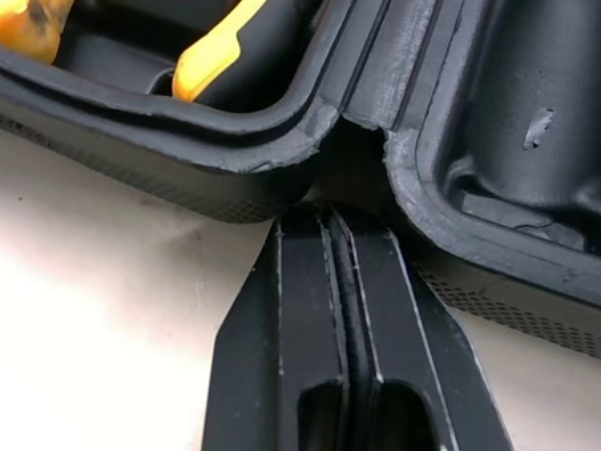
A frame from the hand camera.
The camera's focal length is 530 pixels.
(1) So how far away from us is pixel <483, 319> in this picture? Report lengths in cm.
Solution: 9.3
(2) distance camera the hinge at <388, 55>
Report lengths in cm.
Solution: 8.2
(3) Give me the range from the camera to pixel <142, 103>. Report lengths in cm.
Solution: 7.1
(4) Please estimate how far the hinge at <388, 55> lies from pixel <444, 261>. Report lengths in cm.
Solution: 3.4
